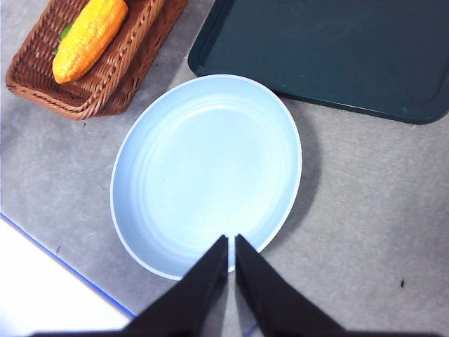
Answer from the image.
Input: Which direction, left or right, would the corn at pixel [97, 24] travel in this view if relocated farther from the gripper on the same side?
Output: left
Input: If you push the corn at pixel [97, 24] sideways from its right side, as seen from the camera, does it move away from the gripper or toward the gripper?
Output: away from the gripper
